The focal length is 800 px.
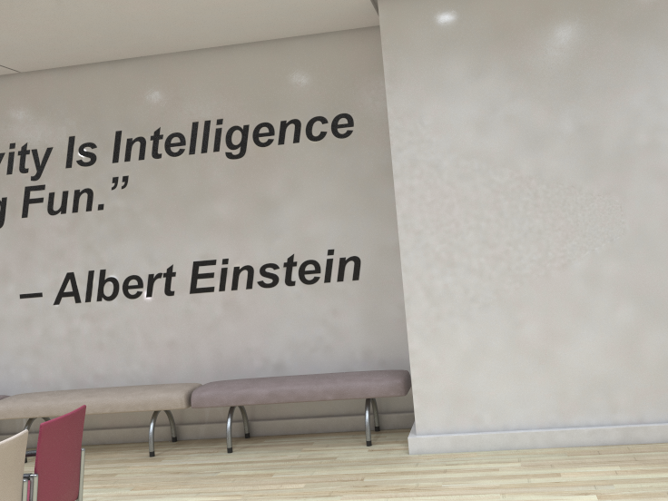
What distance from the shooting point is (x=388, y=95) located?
6150mm

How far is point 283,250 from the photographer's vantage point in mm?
7213

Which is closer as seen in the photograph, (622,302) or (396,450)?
(622,302)

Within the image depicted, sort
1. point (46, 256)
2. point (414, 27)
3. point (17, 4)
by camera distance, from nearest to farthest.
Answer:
point (17, 4)
point (414, 27)
point (46, 256)

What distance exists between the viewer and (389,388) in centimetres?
647

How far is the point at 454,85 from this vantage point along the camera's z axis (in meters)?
6.05

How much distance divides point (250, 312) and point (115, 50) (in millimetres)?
2587

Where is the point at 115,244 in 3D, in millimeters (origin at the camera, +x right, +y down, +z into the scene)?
(-2014, -55, 7520)

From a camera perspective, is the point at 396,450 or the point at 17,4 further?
the point at 396,450

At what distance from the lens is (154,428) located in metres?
7.42

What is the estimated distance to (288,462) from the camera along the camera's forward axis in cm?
625

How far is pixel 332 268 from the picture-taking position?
7131 mm

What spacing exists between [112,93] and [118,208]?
106 cm

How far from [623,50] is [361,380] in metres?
3.25

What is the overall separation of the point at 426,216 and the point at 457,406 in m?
1.46

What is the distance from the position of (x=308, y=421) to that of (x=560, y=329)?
2441mm

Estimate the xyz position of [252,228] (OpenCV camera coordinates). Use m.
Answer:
(-0.73, -0.20, 7.27)

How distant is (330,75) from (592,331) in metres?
3.13

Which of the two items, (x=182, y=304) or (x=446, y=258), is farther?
(x=182, y=304)

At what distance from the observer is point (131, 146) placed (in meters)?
7.47

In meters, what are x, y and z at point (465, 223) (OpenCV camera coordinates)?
(0.99, -0.20, 6.06)

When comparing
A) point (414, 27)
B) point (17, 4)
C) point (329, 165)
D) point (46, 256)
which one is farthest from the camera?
point (46, 256)

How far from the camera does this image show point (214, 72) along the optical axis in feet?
23.9
